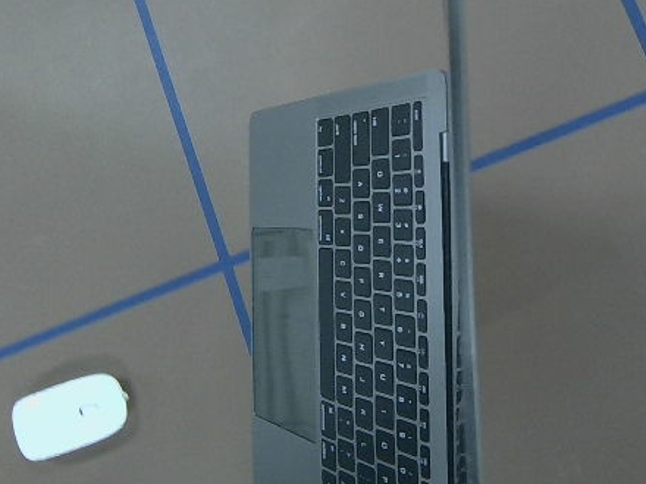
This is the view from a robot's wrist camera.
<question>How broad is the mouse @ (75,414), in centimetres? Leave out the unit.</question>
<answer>6.1</answer>
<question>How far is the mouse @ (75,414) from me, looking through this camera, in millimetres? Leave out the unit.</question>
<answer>612</answer>
